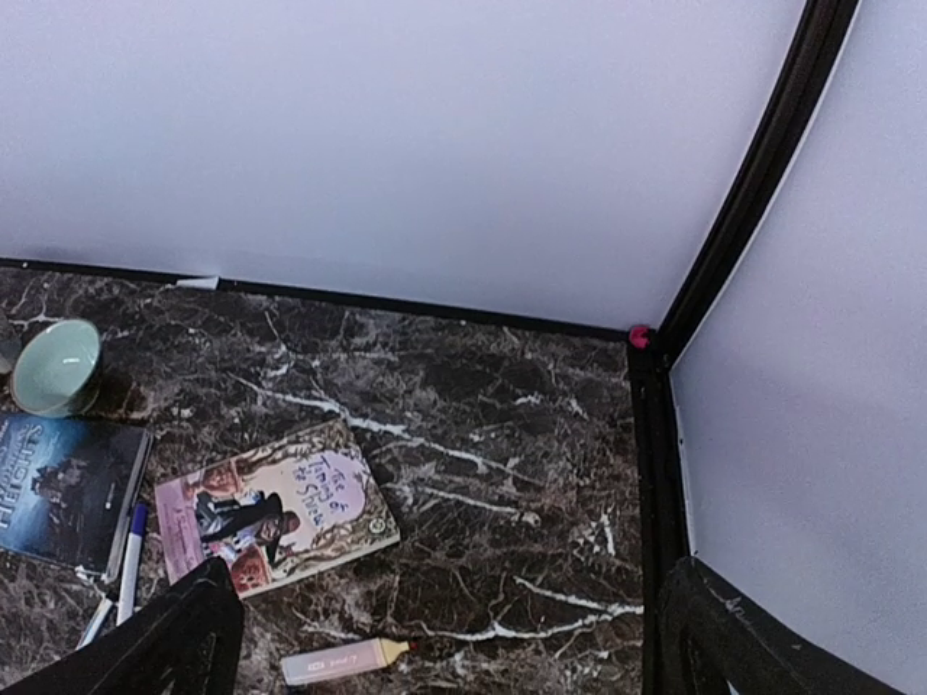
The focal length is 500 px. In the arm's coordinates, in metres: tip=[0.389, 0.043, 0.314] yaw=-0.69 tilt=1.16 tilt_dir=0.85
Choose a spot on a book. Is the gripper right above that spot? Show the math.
Book: pixel (294, 507)
Where the gripper would land: (421, 677)
Gap right in the image ≈ -0.112 m
Gap up in the image ≈ 0.134 m
Image right, in the arm's axes = (cos(yaw), sin(yaw)) = (cos(-0.69), sin(-0.69)) = (0.771, -0.637)
Image up, in the arm's axes = (-sin(yaw), cos(yaw)) = (0.637, 0.771)
Move = gap right × image right + gap up × image up = -0.112 × (0.771, -0.637) + 0.134 × (0.637, 0.771) = (-0.001, 0.175) m
Goal = tip + move = (0.389, 0.043) + (-0.001, 0.175) = (0.388, 0.218) m
Distance to move = √((-0.001)² + 0.175²) = 0.175 m
Lined up (within 0.02 m)? 0.175 ≥ 0.02, so no
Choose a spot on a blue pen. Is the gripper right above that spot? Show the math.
Blue pen: pixel (139, 514)
Where the gripper would land: (421, 677)
Gap right in the image ≈ -0.261 m
Gap up in the image ≈ 0.109 m
Image right, in the arm's axes = (cos(yaw), sin(yaw)) = (cos(-0.69), sin(-0.69)) = (0.771, -0.637)
Image up, in the arm's axes = (-sin(yaw), cos(yaw)) = (0.637, 0.771)
Move = gap right × image right + gap up × image up = -0.261 × (0.771, -0.637) + 0.109 × (0.637, 0.771) = (-0.132, 0.250) m
Goal = tip + move = (0.389, 0.043) + (-0.132, 0.250) = (0.257, 0.293) m
Distance to move = √((-0.132)² + 0.250²) = 0.283 m
Lined up (within 0.02 m)? 0.283 ≥ 0.02, so no
